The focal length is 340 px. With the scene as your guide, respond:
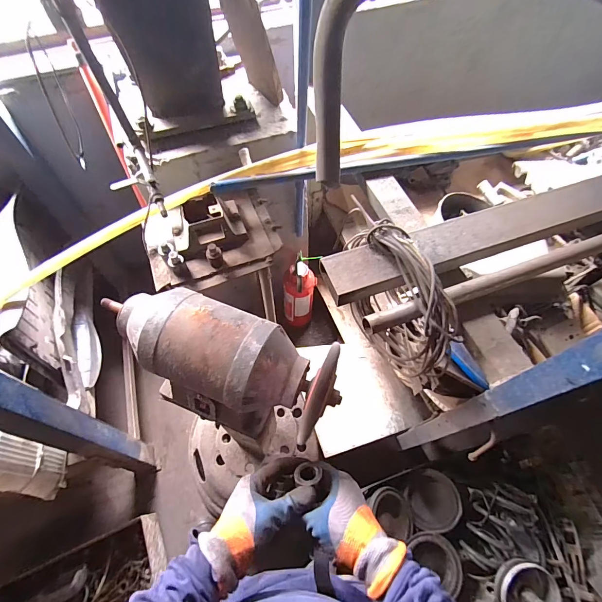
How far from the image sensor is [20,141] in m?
1.123

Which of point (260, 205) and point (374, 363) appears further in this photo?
point (374, 363)

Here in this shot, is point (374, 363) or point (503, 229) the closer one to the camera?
point (503, 229)

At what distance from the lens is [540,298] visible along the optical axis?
1.180 m

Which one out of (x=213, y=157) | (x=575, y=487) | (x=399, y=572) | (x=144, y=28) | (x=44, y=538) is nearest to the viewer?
(x=399, y=572)

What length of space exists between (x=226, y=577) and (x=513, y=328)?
1.032m

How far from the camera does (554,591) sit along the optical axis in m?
1.054

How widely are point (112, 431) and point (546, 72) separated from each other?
2.301m

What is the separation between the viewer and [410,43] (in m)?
1.338

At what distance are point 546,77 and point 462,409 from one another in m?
1.661

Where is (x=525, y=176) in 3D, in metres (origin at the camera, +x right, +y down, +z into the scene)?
(0.990, -0.549, 1.499)

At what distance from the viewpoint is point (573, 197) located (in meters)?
0.797

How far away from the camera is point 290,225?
1.272m

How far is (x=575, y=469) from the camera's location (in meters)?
1.281

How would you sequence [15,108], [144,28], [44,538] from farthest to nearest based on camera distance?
1. [44,538]
2. [15,108]
3. [144,28]

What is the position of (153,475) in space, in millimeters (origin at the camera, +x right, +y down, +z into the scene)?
(-584, 690, 1347)

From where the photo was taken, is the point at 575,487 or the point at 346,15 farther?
the point at 575,487

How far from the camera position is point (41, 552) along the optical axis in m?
1.468

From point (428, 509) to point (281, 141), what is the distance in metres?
1.361

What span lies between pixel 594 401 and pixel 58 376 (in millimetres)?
2010

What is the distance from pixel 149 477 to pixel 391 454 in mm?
958

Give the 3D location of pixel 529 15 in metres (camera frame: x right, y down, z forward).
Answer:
(1.016, -1.271, 1.515)

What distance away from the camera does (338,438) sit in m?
1.173
